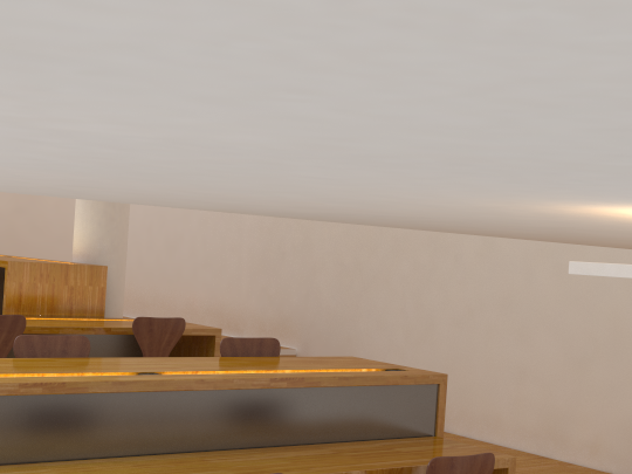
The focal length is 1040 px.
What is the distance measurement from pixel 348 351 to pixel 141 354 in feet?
5.28

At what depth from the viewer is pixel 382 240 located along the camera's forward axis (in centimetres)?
786

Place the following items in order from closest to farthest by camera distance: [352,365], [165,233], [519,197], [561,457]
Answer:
1. [519,197]
2. [352,365]
3. [561,457]
4. [165,233]

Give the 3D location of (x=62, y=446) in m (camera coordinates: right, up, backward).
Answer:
(-0.99, -0.82, -4.01)

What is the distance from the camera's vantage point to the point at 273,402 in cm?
462

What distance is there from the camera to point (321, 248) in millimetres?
8444

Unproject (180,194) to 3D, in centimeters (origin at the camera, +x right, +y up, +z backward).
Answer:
(-21, 6, -160)

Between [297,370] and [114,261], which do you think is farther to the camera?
[114,261]

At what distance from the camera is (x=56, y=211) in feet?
36.6

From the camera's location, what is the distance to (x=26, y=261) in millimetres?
7262

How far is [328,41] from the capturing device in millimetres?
392

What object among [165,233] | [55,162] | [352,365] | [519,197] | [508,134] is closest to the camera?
[508,134]

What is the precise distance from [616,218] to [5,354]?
5129mm

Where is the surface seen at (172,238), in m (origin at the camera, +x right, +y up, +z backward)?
(-1.44, -0.01, -10.36)

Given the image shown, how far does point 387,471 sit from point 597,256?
257cm

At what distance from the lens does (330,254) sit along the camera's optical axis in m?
8.34

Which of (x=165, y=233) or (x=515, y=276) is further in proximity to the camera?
(x=165, y=233)

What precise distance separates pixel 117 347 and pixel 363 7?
743 centimetres

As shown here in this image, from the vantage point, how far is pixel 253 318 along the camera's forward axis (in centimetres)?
915

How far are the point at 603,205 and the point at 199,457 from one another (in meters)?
3.29

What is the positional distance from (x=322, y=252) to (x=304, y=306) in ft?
1.60

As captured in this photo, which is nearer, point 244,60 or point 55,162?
point 244,60

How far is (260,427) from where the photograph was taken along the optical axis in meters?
4.58
